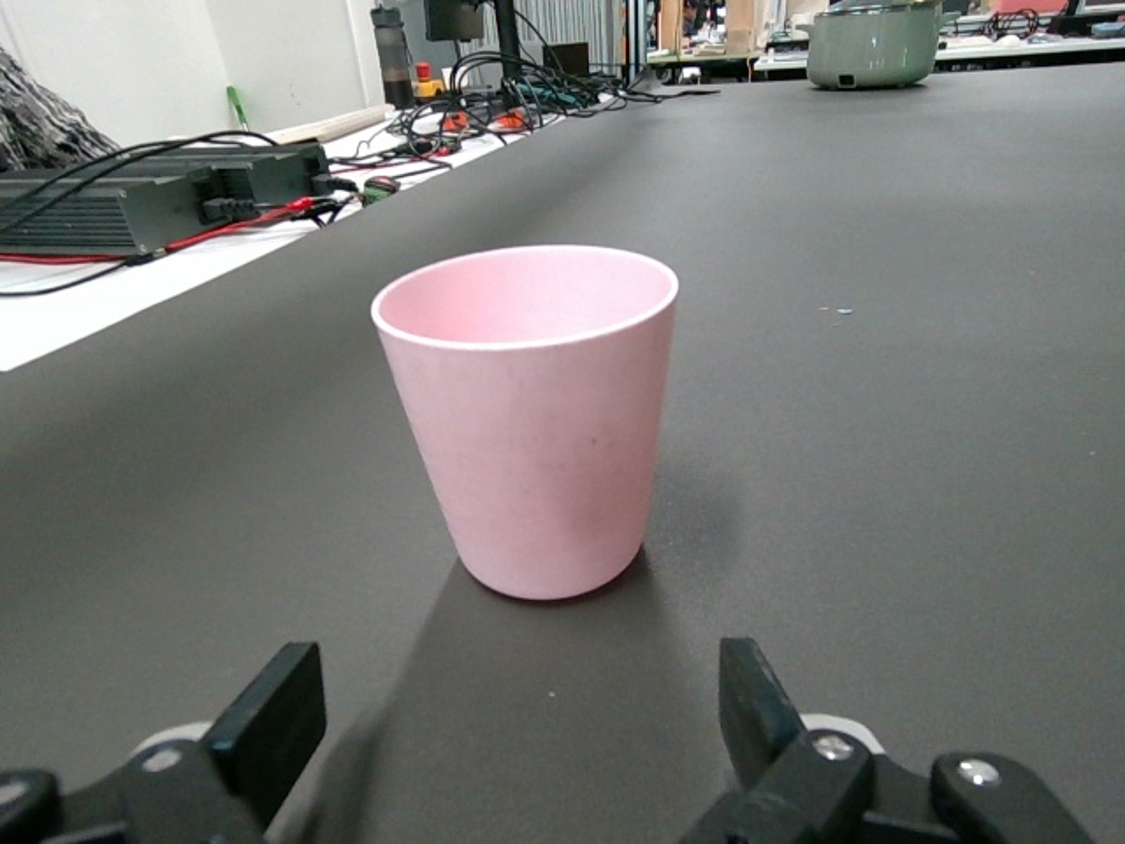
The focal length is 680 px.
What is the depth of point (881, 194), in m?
0.580
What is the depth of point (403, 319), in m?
0.179
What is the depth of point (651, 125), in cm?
107.8
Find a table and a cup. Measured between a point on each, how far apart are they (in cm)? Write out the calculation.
Table: at (913, 350), depth: about 31.2 cm
Cup: at (531, 414), depth: about 14.9 cm
Difference across the image: about 17.0 cm
Depth difference = 31.2 - 14.9 = 16.3 cm
Distance = sqrt(difference across the image^2 + depth difference^2) = sqrt(17.0^2 + 16.3^2) = 23.6 cm
